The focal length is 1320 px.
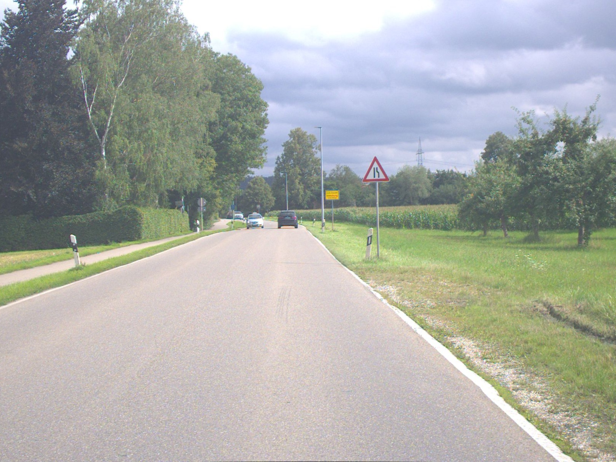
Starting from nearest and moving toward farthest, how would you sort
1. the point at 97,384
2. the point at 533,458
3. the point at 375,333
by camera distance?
1. the point at 533,458
2. the point at 97,384
3. the point at 375,333

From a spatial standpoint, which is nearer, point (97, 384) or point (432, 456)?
point (432, 456)

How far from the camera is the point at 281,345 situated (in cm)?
1458

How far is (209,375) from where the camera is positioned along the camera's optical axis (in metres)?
12.1

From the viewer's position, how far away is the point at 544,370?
12753 millimetres

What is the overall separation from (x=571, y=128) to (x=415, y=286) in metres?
37.2

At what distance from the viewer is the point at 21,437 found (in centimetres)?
895

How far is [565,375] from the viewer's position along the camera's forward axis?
12.2m

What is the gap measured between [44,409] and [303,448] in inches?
104

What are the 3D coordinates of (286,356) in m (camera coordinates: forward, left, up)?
(13.52, 0.22, -1.28)

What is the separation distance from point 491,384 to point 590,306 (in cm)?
853

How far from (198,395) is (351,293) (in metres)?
12.9

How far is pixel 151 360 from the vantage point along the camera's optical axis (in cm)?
1309

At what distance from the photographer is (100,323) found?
57.4 ft

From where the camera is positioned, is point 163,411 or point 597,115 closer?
point 163,411

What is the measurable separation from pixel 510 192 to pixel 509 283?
150 feet

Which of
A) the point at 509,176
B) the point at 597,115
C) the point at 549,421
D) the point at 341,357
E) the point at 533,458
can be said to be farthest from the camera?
the point at 509,176

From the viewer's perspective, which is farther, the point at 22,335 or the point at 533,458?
the point at 22,335

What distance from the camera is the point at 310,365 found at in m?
12.7

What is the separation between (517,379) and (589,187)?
47746 mm

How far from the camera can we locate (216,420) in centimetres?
941

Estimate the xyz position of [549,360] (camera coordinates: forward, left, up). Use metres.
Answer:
(13.49, -2.47, -1.31)

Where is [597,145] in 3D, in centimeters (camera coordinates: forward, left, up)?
(6243, -1370, 403)
